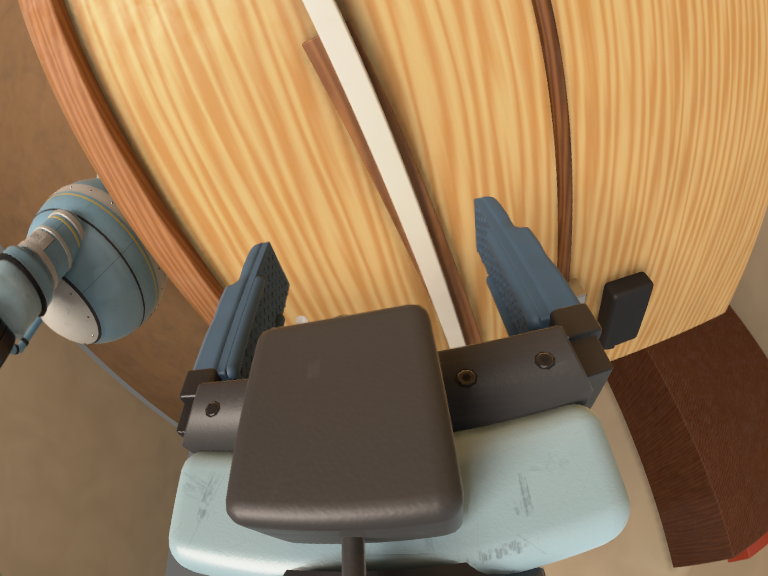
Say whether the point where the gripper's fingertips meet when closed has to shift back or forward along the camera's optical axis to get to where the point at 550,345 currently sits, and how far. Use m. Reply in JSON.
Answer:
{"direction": "back", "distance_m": 0.088}

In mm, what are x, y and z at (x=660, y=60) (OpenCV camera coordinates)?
(405, -333, 296)

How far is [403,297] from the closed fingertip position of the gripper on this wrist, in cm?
42.8

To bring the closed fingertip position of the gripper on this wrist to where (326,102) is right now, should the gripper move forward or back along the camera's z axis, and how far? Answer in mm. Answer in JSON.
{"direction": "forward", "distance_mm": 210}

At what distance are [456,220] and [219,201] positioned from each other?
0.350m

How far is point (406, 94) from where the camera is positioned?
364 millimetres

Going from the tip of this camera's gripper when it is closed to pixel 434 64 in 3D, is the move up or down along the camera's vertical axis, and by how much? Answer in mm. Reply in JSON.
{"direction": "up", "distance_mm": 244}

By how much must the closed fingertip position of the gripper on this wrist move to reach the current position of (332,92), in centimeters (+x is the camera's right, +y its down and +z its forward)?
(-5.5, -20.5, 18.7)

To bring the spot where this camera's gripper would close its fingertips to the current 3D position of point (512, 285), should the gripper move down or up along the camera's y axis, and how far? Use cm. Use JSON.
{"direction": "down", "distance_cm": 2.0}

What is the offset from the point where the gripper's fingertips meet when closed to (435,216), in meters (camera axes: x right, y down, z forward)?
(0.076, -0.078, 0.303)

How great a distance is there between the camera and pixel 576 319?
81 millimetres

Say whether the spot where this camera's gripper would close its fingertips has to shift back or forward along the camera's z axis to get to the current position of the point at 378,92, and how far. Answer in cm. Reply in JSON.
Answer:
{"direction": "forward", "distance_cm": 18.9}

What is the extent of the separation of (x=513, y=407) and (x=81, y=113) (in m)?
0.573

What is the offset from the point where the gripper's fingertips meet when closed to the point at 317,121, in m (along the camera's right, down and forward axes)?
(-0.079, -0.186, 0.225)

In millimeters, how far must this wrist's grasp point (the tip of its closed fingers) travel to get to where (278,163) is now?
326

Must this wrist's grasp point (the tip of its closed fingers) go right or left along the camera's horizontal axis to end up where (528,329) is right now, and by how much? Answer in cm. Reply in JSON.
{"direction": "right", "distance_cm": 4.9}

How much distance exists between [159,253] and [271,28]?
37.4 centimetres

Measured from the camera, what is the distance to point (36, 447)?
123.1 centimetres

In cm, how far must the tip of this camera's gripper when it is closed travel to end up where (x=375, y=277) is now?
39.4

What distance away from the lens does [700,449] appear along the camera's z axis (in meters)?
0.899
